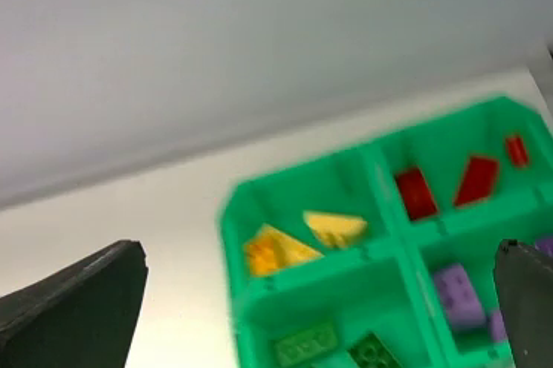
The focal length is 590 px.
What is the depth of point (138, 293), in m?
0.147
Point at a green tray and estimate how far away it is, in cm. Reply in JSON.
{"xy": [372, 285], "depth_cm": 53.5}
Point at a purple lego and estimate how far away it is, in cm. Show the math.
Location: (464, 313)
Edge pixels: (446, 267), (470, 328)
Size in pixels = √((470 − 446)² + (328 − 267)²) = 66 px
True size ≈ 5.6 cm
Depth = focal length × true size ÷ size in pixels = 590 × 5.6 ÷ 66 = 50.1 cm
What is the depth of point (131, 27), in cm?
58.7
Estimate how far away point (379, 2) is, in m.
0.609
